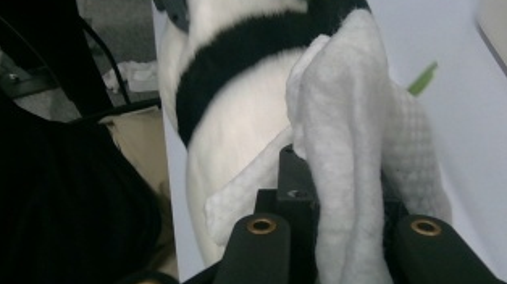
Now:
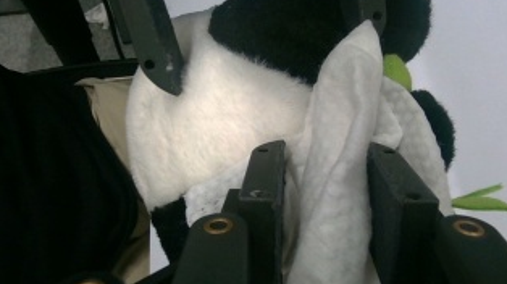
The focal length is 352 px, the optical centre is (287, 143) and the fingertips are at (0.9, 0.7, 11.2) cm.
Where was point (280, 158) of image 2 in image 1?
[236, 58]
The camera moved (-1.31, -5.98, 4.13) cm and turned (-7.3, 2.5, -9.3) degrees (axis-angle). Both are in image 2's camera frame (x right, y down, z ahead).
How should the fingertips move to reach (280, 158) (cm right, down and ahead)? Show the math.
In image 1: (236, 58)
Lens distortion: small
Without the rotation = (236, 58) rotated by (7.3, -2.5, 9.3) degrees = (237, -1)
Shift in y = -1 - 158 = -159 px
Pixels from centre = -1 - 143 = -144 px
Depth = (focal length × move down - pixels from centre × move ahead) / shift = (352 × (-5.98) - (-144) × 4.13) / (-159) = (-2104.96 - (-594.72)) / (-159) = -1510.24 / (-159) = 9.5 cm
Right of the camera = (x - centre x) × depth / focal length = (280 - 287) × 9.5 / 352 = -0.2 cm
Down from the camera = (y - centre y) × depth / focal length = (158 - 143) × 9.5 / 352 = 0.4 cm
Offset = (right, down, depth) - fingertips = (-0.2, 0.4, 9.5) - (0.9, 0.7, 11.2) = (-1.1, -0.3, -1.7) cm
Between the fingers? yes
